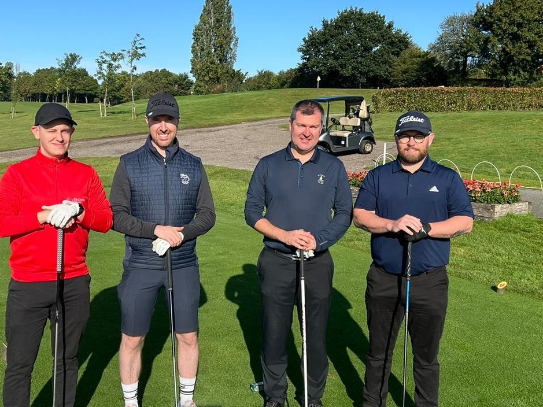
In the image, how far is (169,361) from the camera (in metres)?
4.71

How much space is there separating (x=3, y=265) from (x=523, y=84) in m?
52.0

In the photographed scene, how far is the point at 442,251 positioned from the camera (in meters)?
3.83

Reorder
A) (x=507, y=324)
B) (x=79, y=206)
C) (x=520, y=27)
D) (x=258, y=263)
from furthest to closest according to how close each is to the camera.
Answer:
1. (x=520, y=27)
2. (x=507, y=324)
3. (x=258, y=263)
4. (x=79, y=206)

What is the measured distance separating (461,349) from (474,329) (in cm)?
57

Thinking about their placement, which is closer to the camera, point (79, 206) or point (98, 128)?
point (79, 206)

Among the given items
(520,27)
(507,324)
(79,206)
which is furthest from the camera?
(520,27)

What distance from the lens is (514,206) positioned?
11520 millimetres

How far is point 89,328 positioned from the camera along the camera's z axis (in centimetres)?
527

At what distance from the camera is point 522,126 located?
27.6m

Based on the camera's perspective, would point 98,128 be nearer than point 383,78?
Yes

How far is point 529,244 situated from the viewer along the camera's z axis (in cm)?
961

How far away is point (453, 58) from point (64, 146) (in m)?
66.1

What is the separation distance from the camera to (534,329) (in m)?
5.71

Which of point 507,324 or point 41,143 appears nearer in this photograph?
point 41,143

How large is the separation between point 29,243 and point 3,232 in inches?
7.0

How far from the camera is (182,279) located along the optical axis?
373cm

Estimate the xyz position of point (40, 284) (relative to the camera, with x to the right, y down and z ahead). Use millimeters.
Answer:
(-1454, 506, 3330)

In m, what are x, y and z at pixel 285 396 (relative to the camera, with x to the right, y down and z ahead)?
(0.10, 1.41, 4.02)

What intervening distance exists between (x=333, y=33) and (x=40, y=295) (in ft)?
244

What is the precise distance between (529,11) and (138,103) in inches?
1784

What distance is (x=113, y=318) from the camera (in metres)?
5.52

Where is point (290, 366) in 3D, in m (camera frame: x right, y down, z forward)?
(0.16, 1.43, 4.84)
